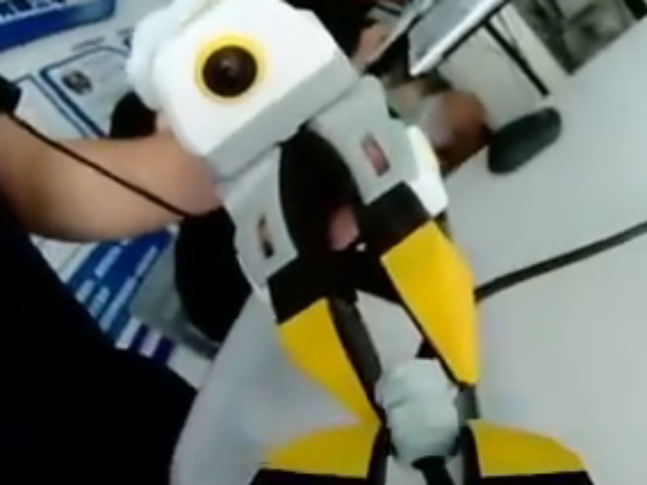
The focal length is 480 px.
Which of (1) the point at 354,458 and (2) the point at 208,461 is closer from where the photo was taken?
(1) the point at 354,458

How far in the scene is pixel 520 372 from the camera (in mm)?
305

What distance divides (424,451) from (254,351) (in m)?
0.234

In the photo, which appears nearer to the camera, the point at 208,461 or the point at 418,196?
the point at 418,196

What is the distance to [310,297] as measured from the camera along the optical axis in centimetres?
16.2

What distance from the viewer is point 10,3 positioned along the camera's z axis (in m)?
1.685

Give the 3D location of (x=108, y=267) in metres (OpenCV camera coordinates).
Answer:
(-0.733, 0.097, 1.523)

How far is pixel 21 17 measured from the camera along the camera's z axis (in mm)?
1726

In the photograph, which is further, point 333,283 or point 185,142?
point 185,142

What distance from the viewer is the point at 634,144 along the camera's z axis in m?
0.350

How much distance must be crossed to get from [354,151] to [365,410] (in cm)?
9.5

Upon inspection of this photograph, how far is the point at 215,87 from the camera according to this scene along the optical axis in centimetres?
17.5

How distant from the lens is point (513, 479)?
79 millimetres

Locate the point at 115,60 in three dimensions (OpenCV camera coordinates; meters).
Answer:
(-1.082, -0.870, 2.146)

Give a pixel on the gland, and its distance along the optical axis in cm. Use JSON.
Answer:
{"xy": [418, 406], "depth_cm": 11.8}

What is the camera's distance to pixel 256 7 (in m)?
0.161

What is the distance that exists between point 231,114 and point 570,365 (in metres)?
0.248

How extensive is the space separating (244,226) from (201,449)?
0.165 meters
